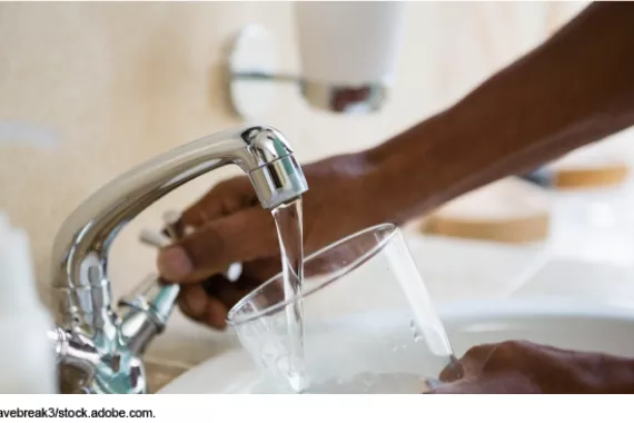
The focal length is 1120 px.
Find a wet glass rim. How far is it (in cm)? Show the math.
Pixel: (318, 286)
Opposite edges: (227, 322), (396, 228)
Size in the image = √((396 - 227)² + (322 - 228)²) = 193 px
Physical size ≈ 8.5 cm
Depth = focal length · physical size / size in the image = 1120 · 8.5 / 193 = 49.3 cm
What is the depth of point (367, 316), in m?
0.528
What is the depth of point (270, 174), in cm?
47.0
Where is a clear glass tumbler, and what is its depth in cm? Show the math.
Pixel: (348, 322)
Opposite edges: (237, 333), (435, 313)
Size in the image = √((435 - 237)² + (333 - 313)²) = 199 px
Physical size ≈ 9.0 cm
Depth = focal length · physical size / size in the image = 1120 · 9.0 / 199 = 50.7 cm
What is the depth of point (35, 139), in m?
0.560
